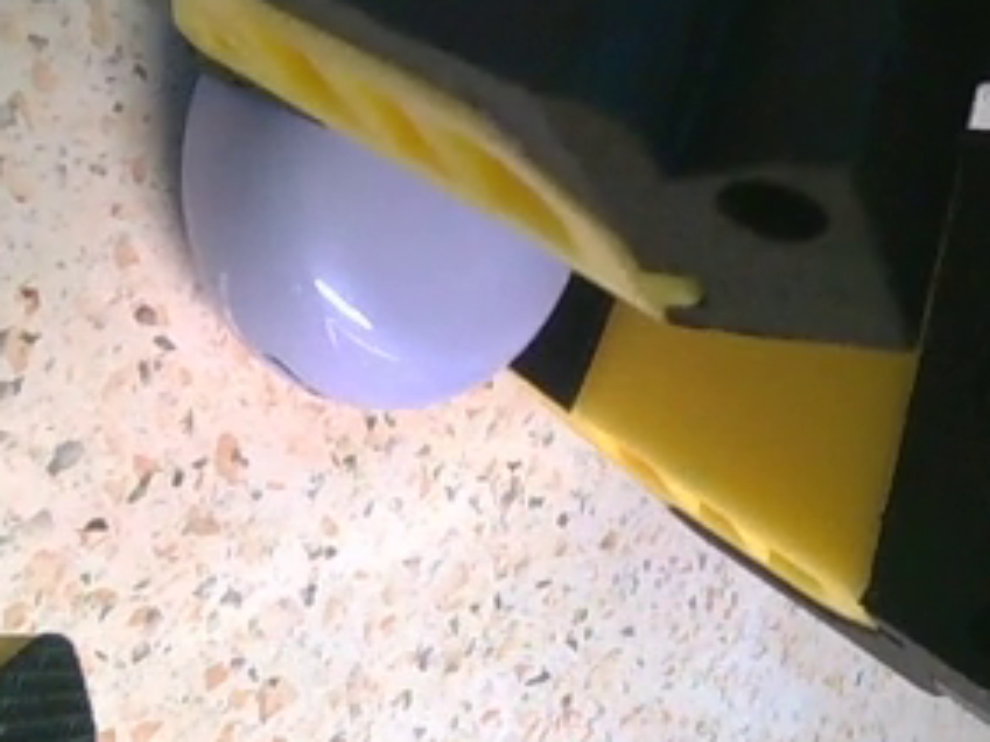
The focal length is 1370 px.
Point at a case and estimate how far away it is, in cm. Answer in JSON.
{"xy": [355, 278], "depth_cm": 12.8}
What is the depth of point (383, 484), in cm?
16.1
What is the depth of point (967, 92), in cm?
8.0
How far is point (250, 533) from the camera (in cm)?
14.5
